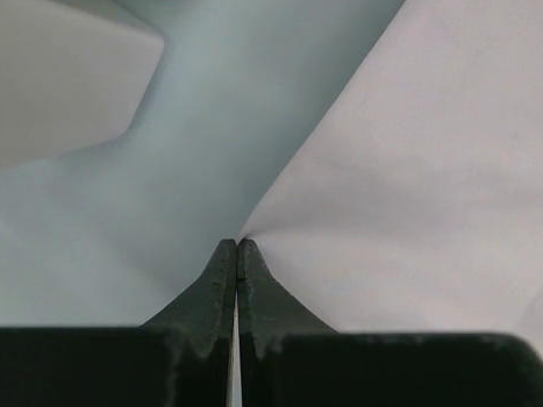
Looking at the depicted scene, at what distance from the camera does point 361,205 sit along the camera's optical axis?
7.16 inches

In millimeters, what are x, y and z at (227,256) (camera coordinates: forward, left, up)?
(126, 12, -15)

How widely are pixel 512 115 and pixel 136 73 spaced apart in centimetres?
14.5

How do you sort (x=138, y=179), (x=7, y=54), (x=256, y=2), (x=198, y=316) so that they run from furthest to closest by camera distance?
(x=138, y=179) > (x=256, y=2) > (x=7, y=54) > (x=198, y=316)

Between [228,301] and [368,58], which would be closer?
[228,301]

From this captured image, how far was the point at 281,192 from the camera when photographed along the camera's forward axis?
0.18 m

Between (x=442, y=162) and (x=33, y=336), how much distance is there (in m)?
0.16

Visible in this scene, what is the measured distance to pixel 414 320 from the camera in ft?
0.61

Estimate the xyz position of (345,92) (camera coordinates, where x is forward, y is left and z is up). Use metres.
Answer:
(0.178, -0.029, 0.043)

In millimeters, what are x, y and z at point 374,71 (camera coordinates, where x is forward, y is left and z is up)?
(174, -39, 50)

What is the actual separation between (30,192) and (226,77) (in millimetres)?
143

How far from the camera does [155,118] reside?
0.711 feet

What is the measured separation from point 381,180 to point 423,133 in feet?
0.08

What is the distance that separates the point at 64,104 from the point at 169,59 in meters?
0.07

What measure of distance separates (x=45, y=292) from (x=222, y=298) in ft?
0.72

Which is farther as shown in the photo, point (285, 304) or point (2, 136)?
point (2, 136)

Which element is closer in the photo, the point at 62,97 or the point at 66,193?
the point at 62,97

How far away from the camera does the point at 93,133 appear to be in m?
0.19

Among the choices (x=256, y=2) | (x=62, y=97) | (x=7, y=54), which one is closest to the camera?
(x=7, y=54)

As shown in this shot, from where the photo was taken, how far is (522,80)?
0.16 metres

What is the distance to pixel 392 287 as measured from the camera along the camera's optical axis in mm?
187

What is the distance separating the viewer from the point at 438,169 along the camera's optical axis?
0.17 m

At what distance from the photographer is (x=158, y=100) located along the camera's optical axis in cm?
21.4
